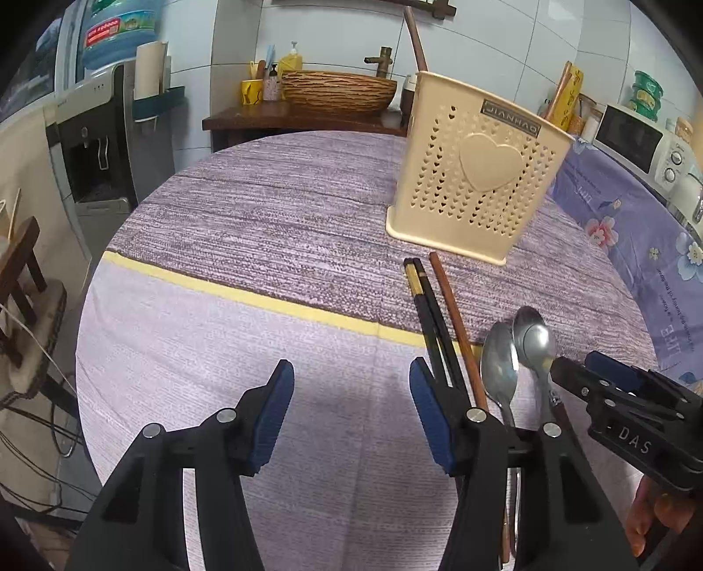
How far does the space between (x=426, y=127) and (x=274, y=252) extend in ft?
0.51

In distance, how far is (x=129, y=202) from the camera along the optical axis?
55.9 cm

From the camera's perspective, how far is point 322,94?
0.61 m

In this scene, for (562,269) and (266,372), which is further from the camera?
(562,269)

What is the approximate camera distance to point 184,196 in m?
0.26

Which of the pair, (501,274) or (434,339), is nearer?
(434,339)

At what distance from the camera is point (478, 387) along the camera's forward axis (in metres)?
0.15

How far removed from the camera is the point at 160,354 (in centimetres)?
13.5

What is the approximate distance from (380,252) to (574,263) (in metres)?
0.31

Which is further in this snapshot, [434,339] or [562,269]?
[562,269]

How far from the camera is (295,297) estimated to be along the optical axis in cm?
18.5

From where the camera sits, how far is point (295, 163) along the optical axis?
0.35 metres

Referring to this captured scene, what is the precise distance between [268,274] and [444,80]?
0.20 meters

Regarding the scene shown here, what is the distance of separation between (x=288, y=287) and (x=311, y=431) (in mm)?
103

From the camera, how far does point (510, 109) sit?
0.457 ft

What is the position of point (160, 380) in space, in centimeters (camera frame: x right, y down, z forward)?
(-11.3, 5.1, 12.4)

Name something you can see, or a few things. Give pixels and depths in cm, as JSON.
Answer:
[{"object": "table", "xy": [264, 246], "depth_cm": 21.5}]

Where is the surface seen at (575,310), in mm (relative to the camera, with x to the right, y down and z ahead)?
(252, 17, 227)
